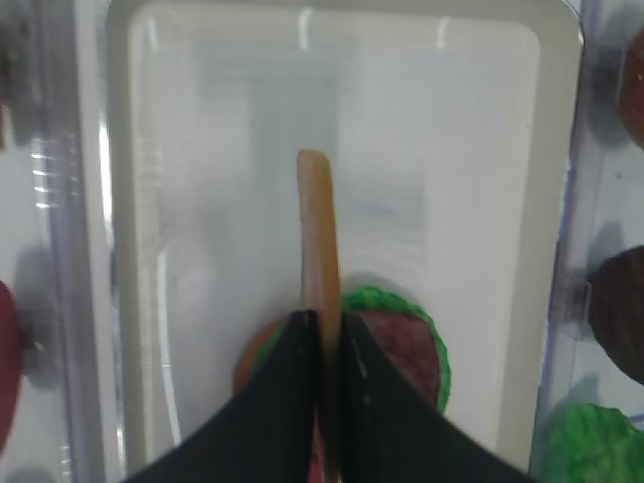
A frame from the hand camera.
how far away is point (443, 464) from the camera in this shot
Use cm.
About 6.1 centimeters.
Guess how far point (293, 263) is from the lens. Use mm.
About 281 millimeters.
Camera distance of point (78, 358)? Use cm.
About 25.6 centimeters.
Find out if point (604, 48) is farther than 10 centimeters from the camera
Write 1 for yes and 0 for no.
1
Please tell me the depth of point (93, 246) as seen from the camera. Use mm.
About 250 millimeters.
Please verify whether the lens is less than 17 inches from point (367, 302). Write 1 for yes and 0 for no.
1
